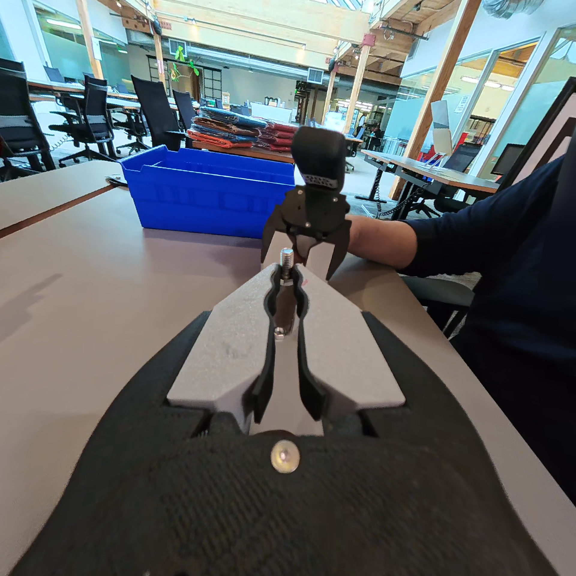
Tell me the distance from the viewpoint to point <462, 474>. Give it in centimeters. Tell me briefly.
From the lens, point <462, 474> is about 5.1 centimeters away.
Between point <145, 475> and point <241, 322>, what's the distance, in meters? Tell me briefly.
The 3D distance between point <145, 475> and point <241, 322> comes to 0.050 meters.
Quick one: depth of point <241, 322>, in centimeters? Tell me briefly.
The distance between the lens and point <241, 322> is 9.0 centimeters.
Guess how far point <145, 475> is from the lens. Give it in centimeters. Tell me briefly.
The camera sees point <145, 475> at a depth of 4.7 centimeters.
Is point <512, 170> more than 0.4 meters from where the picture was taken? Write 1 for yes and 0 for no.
1
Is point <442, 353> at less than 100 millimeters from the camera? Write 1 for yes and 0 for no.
0
